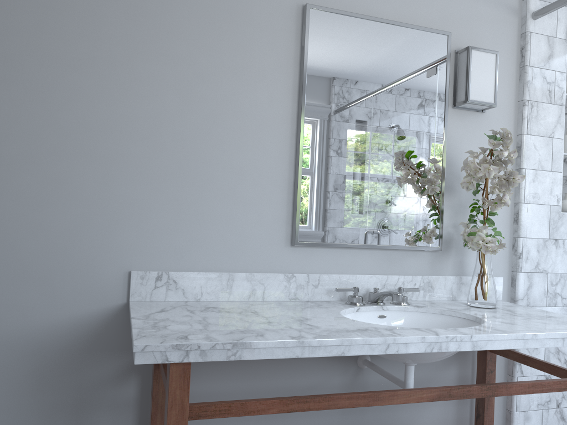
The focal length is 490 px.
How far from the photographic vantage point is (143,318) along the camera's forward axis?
1485 mm

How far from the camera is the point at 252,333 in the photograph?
4.45ft

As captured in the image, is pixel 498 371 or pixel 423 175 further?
pixel 498 371

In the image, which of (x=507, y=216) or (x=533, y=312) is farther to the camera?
(x=507, y=216)

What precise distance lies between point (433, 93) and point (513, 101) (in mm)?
463

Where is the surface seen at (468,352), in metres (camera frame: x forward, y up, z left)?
(2.25, -0.64, -0.85)

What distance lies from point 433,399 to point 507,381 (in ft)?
3.40

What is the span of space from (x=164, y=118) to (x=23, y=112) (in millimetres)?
469

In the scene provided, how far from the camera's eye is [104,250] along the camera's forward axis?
1759 mm

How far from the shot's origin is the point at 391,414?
2120 millimetres

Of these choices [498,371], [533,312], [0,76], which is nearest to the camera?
[0,76]

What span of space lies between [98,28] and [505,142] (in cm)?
154

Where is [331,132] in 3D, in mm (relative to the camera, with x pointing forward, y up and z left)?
(2011, 328, -198)

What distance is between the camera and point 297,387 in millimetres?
1984

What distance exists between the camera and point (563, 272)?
4.53 m

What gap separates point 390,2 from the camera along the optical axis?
83.9 inches

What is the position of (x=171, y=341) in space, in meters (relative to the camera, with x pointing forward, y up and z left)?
(1.22, -0.32, 0.28)

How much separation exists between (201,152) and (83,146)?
0.42m

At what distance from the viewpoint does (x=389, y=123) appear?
6.87 ft

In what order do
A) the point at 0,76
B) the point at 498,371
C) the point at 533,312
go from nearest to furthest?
the point at 0,76
the point at 533,312
the point at 498,371

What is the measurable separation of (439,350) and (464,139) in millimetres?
1144

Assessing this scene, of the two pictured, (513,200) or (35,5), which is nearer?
(35,5)

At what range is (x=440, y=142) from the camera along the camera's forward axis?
2174 millimetres
